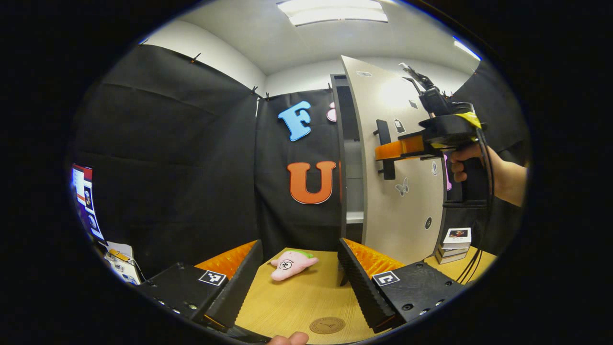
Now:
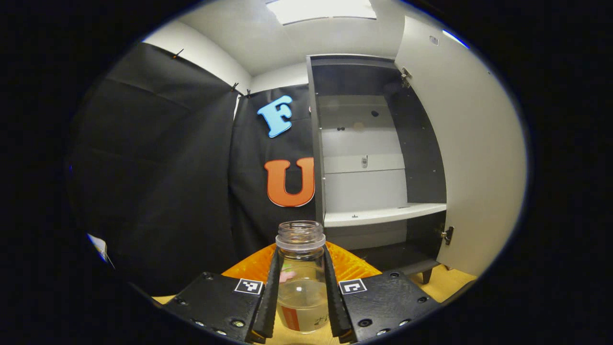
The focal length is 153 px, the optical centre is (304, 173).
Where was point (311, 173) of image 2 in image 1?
[329, 175]
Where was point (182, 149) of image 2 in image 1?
[211, 153]
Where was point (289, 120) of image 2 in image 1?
[309, 126]
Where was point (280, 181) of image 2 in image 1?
[301, 181]
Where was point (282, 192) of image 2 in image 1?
[303, 191]
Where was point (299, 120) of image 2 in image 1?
[318, 125]
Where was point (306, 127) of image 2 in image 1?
[325, 133]
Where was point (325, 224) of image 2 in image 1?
[348, 221]
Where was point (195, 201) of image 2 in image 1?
[224, 199]
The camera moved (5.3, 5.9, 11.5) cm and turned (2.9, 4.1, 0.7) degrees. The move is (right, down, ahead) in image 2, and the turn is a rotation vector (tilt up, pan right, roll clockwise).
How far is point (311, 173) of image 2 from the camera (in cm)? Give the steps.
Match in image 1: (329, 175)
Lens distortion: small
Corrected for the turn = (329, 175) rotated by (-2.9, -4.1, -0.7) degrees = (318, 182)
Disparity in y = 182 - 173 = 9 px, too small to triangulate
Depth by eye ~ 81.0 cm
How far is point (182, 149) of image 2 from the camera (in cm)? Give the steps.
Match in image 1: (211, 153)
Lens distortion: too large to triangulate
Depth by eye ~ 63.3 cm
